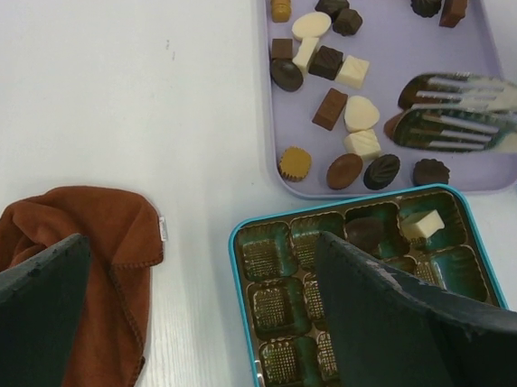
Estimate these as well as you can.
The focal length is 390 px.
- Dragging the reddish-brown cloth at pixel (108, 214) to the left in the image: toward the centre or away from the centre?
- away from the centre
- Sharing only one half of the picture, left or right, which half would mostly show the purple tray at pixel (408, 47)?
- right
